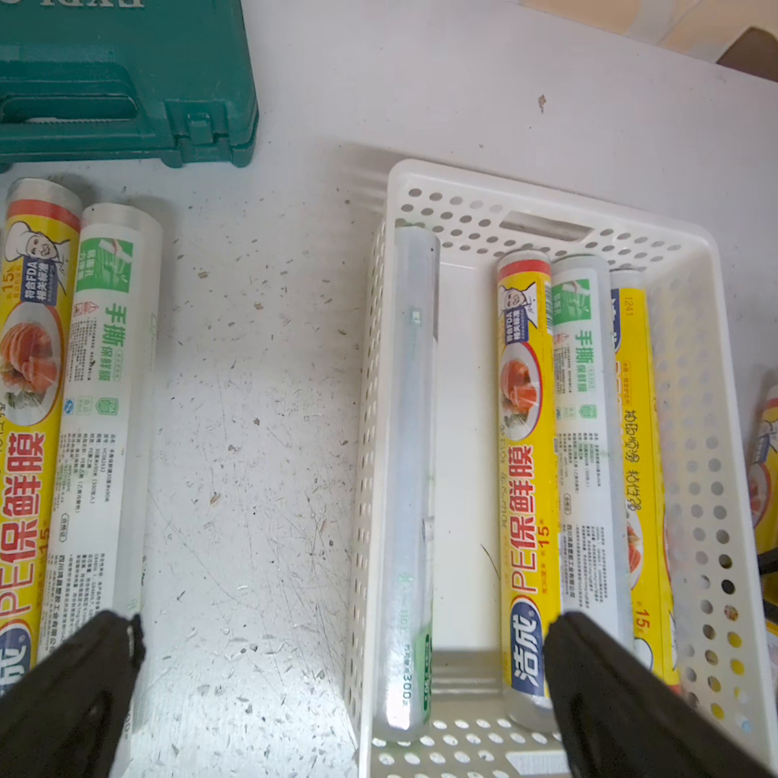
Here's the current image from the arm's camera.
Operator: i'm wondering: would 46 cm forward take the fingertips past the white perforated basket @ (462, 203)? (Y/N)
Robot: Y
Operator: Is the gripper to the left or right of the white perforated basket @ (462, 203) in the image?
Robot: left
